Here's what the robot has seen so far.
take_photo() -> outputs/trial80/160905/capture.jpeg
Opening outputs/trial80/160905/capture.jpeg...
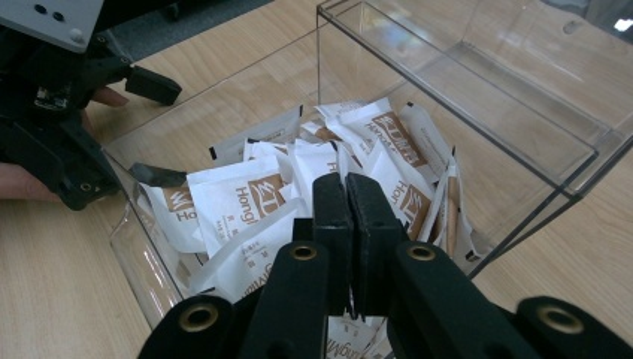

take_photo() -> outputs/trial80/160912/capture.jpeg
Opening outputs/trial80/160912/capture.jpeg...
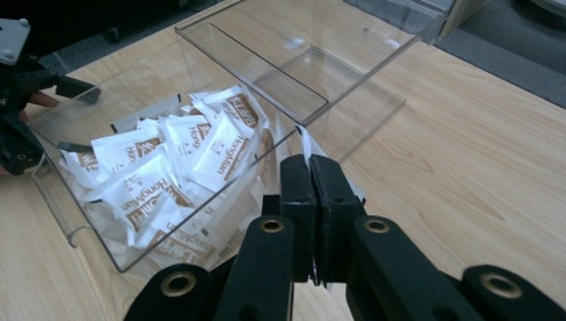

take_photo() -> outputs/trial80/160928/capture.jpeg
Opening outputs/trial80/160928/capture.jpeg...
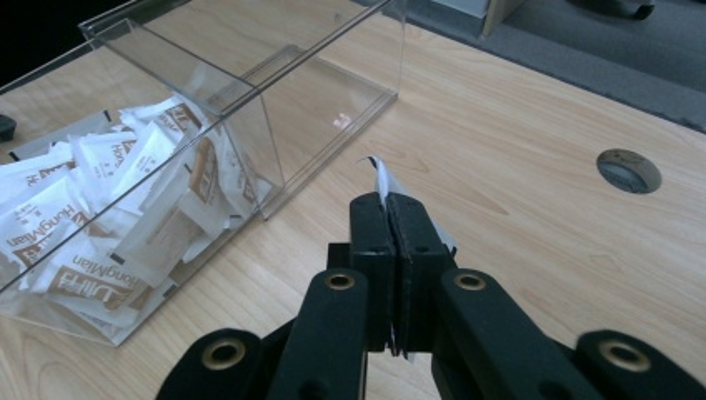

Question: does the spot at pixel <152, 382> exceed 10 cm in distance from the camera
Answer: Yep

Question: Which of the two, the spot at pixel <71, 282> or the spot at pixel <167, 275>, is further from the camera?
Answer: spot at pixel <167, 275>

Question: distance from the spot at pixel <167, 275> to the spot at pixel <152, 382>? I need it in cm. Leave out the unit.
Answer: 6

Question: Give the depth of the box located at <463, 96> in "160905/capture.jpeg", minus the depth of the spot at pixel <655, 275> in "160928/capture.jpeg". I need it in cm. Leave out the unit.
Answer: -9

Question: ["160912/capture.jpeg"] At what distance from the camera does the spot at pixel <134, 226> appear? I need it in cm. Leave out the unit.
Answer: 19

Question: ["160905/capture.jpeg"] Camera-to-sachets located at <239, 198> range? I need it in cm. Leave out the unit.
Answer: 17

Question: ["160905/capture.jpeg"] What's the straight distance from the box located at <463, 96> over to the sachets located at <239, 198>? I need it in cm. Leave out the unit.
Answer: 13

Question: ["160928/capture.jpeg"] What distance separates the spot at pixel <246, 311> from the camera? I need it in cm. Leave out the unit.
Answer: 25

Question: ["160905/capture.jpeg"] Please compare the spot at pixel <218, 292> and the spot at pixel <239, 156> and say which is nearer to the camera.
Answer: spot at pixel <218, 292>

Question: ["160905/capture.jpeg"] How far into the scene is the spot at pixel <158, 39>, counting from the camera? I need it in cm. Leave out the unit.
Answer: 121

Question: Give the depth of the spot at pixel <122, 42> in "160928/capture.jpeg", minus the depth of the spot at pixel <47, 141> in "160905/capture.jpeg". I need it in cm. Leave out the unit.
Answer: 9

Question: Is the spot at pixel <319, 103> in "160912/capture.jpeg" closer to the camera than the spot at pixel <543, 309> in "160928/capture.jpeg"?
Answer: Yep

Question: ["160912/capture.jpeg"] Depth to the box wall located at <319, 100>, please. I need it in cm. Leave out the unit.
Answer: 20

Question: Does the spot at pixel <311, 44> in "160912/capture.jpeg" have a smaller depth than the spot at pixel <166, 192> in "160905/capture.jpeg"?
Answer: Nope

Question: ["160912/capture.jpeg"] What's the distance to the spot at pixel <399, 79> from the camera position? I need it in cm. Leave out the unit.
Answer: 27

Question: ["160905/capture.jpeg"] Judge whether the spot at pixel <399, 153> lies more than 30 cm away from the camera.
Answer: Nope

